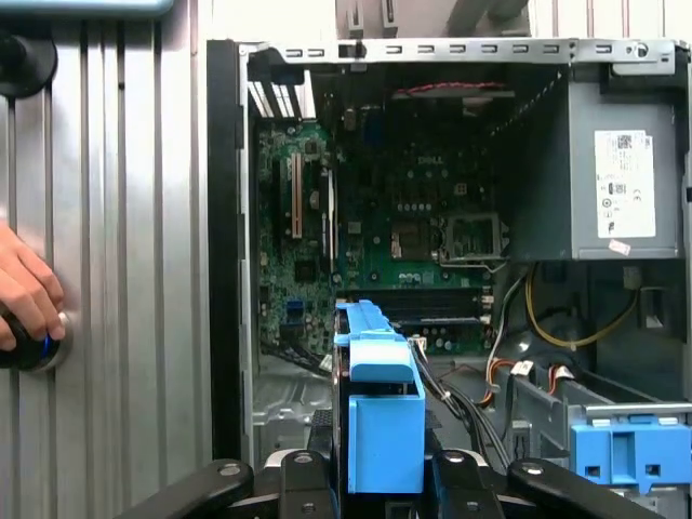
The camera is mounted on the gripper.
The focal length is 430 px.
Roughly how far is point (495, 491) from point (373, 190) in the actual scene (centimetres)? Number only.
36.7
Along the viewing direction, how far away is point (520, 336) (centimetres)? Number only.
45.8
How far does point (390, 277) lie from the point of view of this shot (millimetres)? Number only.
448
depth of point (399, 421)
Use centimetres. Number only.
11.4
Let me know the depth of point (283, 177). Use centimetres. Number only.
44.6
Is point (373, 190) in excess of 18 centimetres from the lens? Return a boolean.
True
